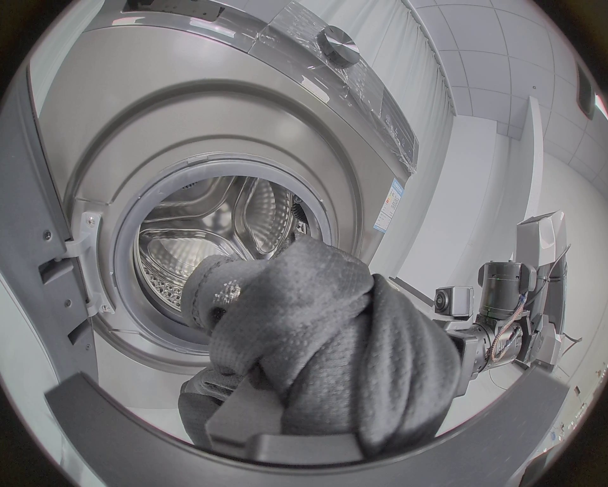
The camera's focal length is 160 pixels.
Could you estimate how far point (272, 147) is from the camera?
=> The camera sees point (272, 147) at a depth of 16 cm.
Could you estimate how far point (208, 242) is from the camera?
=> The camera sees point (208, 242) at a depth of 45 cm.
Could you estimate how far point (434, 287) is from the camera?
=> The camera sees point (434, 287) at a depth of 185 cm.
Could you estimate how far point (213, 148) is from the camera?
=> The camera sees point (213, 148) at a depth of 13 cm.
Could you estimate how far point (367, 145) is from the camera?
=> The camera sees point (367, 145) at a depth of 22 cm.
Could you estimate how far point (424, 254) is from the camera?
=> The camera sees point (424, 254) at a depth of 200 cm.
